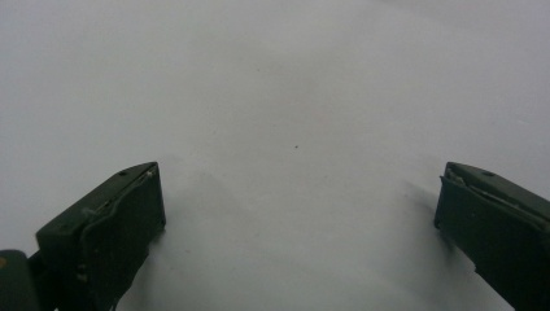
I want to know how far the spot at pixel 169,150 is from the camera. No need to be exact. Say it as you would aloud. one hundred eleven millimetres
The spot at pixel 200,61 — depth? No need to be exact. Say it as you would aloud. one hundred thirty-two millimetres
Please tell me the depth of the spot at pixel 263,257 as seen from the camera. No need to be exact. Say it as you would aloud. ninety-three millimetres
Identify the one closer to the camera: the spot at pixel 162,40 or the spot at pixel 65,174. the spot at pixel 65,174
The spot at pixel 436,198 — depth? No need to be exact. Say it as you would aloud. one hundred two millimetres
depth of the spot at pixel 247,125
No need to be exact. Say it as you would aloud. one hundred sixteen millimetres
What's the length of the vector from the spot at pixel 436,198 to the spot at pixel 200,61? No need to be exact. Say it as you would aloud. one hundred fifteen millimetres
